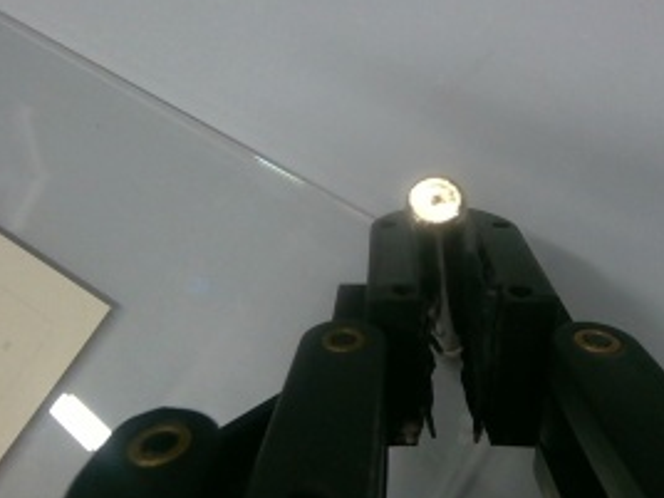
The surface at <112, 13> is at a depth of 189 millimetres.
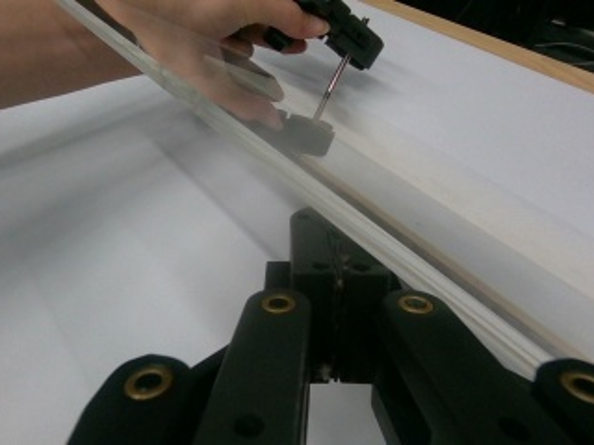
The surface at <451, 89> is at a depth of 372 millimetres.
